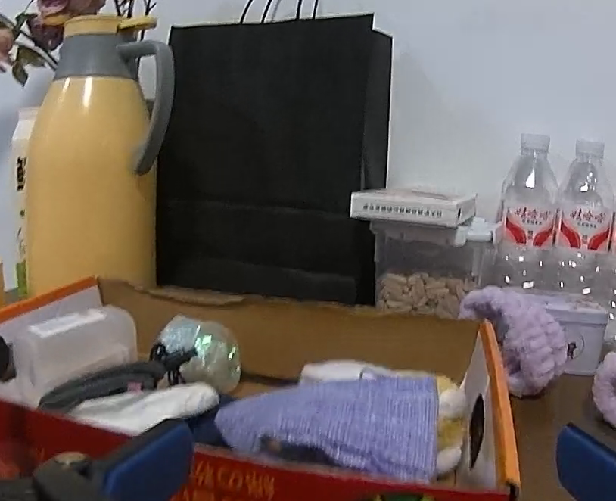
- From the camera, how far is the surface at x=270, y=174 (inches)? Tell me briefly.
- The depth is 23.1 inches.
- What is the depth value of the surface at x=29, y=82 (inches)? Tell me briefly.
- Depth: 32.5 inches.
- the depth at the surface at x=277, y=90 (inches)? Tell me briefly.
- 22.6 inches.
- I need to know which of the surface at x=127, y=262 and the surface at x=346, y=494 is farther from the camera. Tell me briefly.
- The more distant is the surface at x=127, y=262.
